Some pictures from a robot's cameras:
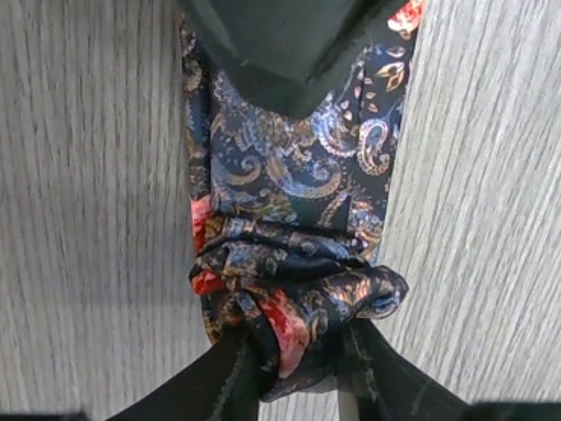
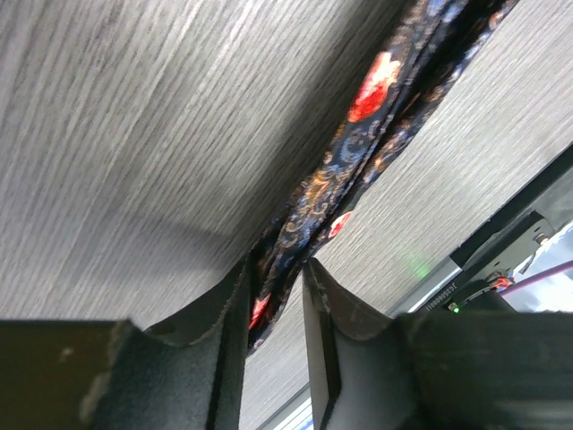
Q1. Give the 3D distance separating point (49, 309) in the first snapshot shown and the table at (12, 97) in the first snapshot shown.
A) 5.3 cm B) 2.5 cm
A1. A) 5.3 cm

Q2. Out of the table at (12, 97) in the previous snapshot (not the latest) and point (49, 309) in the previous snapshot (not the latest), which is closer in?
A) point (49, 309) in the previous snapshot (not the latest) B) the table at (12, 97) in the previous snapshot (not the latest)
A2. B) the table at (12, 97) in the previous snapshot (not the latest)

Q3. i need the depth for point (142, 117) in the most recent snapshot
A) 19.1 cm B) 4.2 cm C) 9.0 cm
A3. C) 9.0 cm

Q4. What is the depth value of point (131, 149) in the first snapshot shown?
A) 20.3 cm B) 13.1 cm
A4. B) 13.1 cm

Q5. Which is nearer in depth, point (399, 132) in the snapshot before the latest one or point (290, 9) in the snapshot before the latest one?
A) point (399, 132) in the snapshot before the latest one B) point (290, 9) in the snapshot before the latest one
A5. B) point (290, 9) in the snapshot before the latest one

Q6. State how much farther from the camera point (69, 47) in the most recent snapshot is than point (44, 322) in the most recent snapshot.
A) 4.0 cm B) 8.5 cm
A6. A) 4.0 cm

